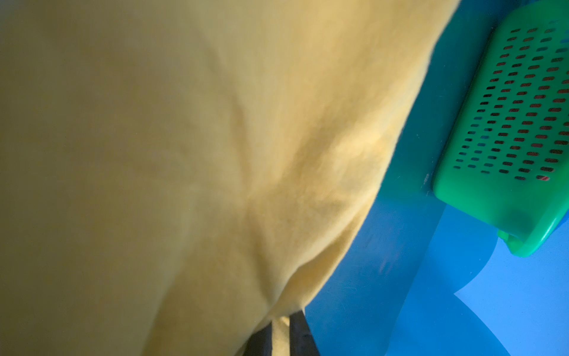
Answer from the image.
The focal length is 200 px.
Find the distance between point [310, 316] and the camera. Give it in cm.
16.1 centimetres.

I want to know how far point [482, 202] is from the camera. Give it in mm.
204 millimetres.

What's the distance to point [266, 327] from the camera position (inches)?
2.9 inches.

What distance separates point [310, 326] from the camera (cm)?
16.4 centimetres.

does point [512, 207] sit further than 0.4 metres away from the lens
No.

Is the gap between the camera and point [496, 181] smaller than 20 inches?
Yes.

